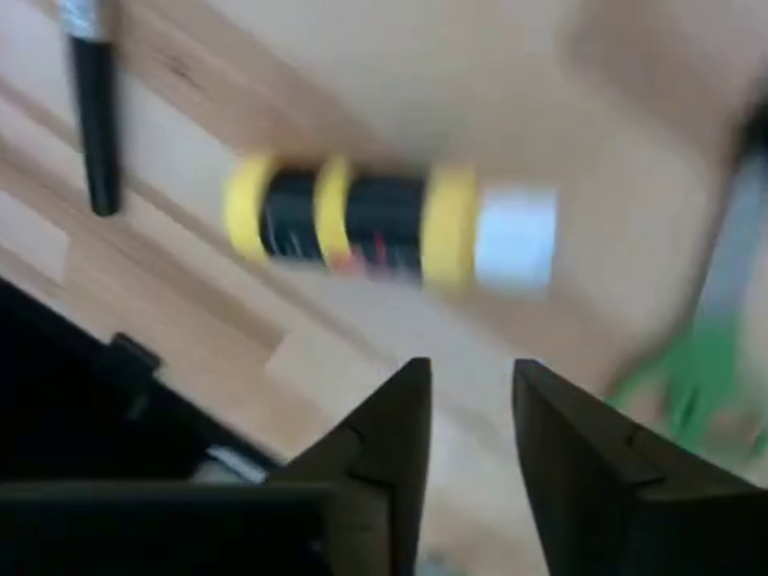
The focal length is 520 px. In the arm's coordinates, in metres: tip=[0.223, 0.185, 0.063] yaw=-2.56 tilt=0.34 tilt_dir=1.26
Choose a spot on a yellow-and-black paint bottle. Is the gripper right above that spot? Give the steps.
Yellow-and-black paint bottle: pixel (394, 216)
Where the gripper would land: (505, 280)
Error right in the picture ≈ -0.030 m
Error up in the picture ≈ 0.016 m
Picture right, in the arm's axes = (cos(yaw), sin(yaw)) = (cos(-2.56), sin(-2.56)) = (-0.836, -0.549)
Picture up, in the arm's axes = (-sin(yaw), cos(yaw)) = (0.549, -0.836)
Move = error right * picture right + error up * picture up = -0.030 * (-0.836, -0.549) + 0.016 * (0.549, -0.836) = (0.034, 0.003) m
Target = tip + move = (0.223, 0.185) + (0.034, 0.003) = (0.257, 0.188) m
Distance to move = sqrt(0.034^2 + 0.003^2) = 0.034 m
Lined up (within 0.02 m)? 0.034 >= 0.02, so no
